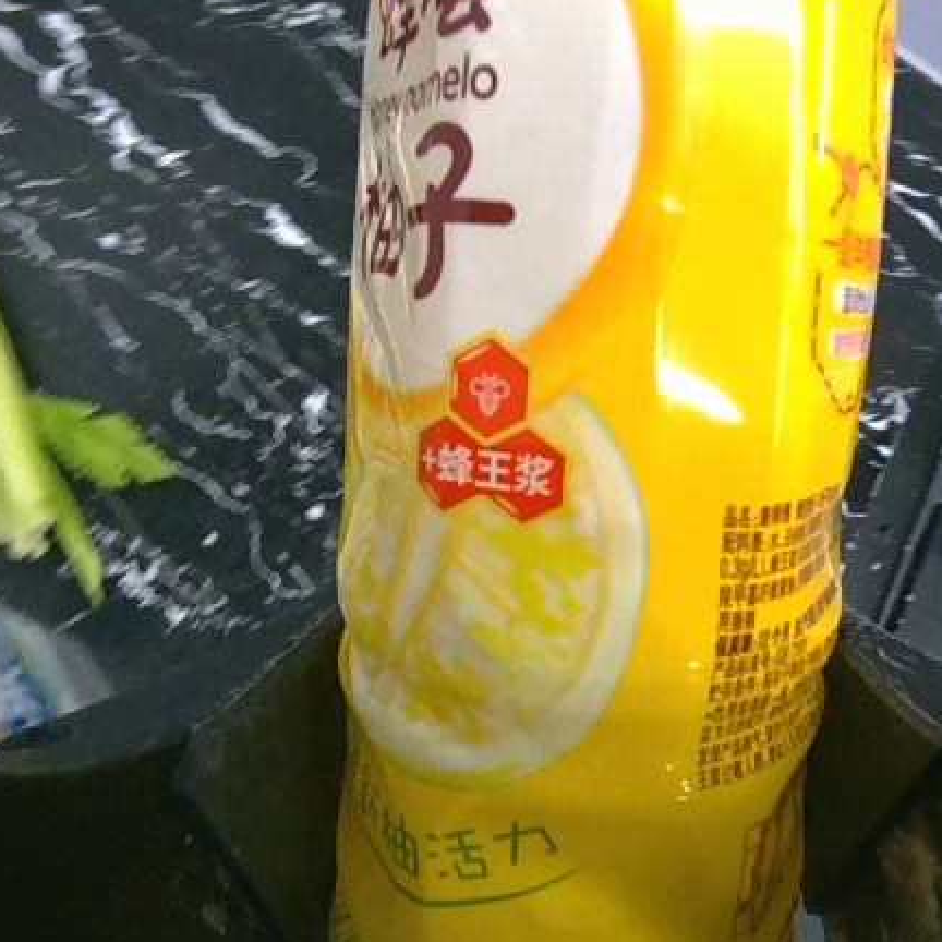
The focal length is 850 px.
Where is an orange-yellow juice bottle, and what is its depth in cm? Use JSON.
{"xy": [744, 201], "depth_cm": 7.1}
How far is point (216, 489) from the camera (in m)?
0.403
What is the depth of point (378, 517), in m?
0.081
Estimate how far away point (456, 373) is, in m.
0.074
